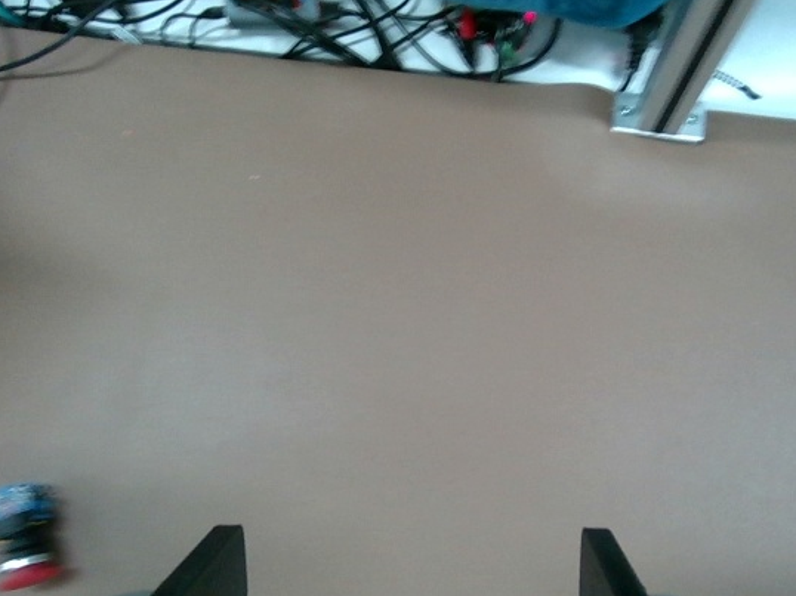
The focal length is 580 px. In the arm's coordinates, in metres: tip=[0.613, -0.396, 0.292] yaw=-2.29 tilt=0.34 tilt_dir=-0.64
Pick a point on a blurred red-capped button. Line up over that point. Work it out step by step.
Blurred red-capped button: pixel (19, 533)
Where the gripper would land: (449, 517)
Error right in the picture ≈ -0.333 m
Error up in the picture ≈ -0.006 m
Picture right, in the arm's axes = (cos(yaw), sin(yaw)) = (cos(-2.29), sin(-2.29)) = (-0.659, -0.752)
Picture up, in the arm's axes = (-sin(yaw), cos(yaw)) = (0.752, -0.659)
Move = error right × picture right + error up × picture up = -0.333 × (-0.659, -0.752) + (-0.006) × (0.752, -0.659) = (0.215, 0.254) m
New position = tip + move = (0.613, -0.396) + (0.215, 0.254) = (0.828, -0.142) m
Distance to move = √(0.215² + 0.254²) = 0.333 m
Lined up before the move (within 0.02 m)? 0.333 ≥ 0.02, so no
